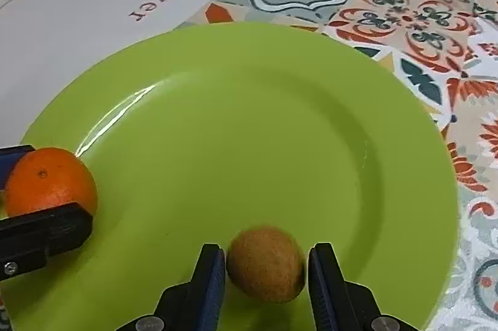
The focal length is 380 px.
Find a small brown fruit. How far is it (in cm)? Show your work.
Position in the image: (265, 262)
Opposite edges: (266, 224), (266, 303)
Size in the image = 303 - 224 = 79 px
Physical size ≈ 2.5 cm
Distance from the camera = focal length · physical size / size in the image = 380 · 2.5 / 79 = 12.0 cm
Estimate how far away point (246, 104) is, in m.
0.204
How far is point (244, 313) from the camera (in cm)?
13.8
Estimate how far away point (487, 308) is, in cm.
13.5
